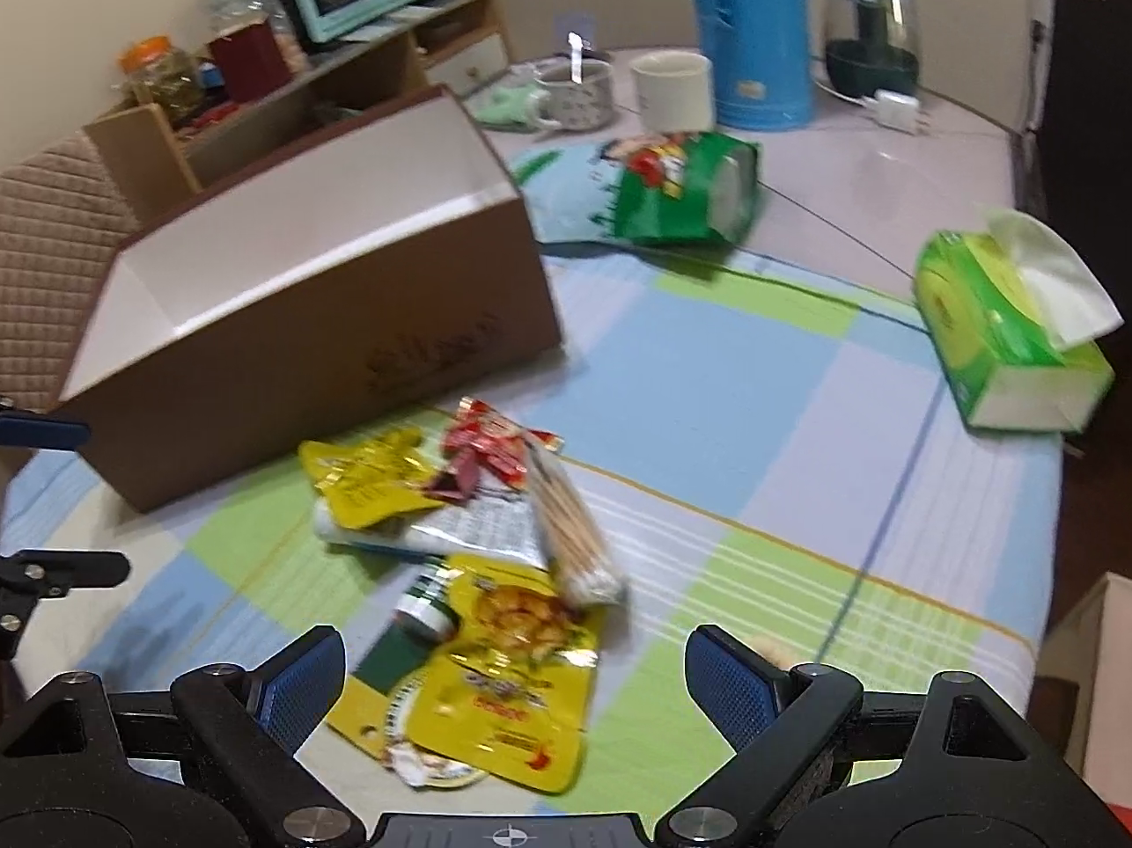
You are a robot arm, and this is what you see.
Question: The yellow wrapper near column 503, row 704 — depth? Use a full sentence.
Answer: The yellow wrapper near column 503, row 704 has a depth from the camera of 29.0 cm.

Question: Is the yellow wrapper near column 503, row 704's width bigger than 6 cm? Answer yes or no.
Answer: yes

